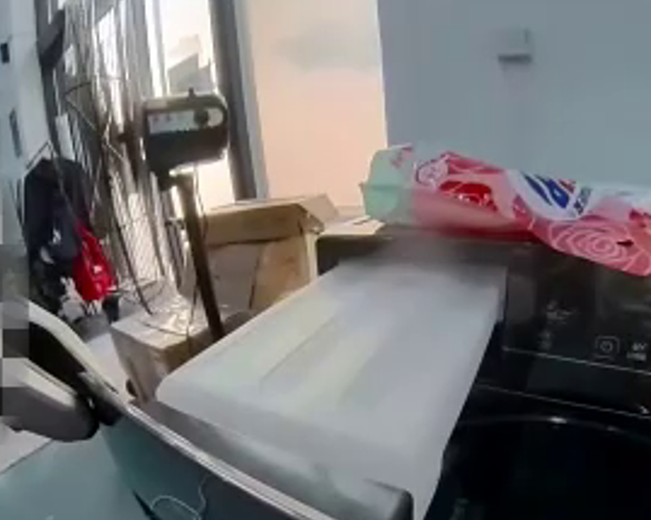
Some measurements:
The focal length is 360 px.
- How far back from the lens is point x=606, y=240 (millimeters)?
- Approx. 245 mm.
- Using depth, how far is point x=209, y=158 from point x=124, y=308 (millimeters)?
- Approx. 974 mm.
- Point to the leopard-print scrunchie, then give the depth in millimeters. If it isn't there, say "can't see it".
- can't see it
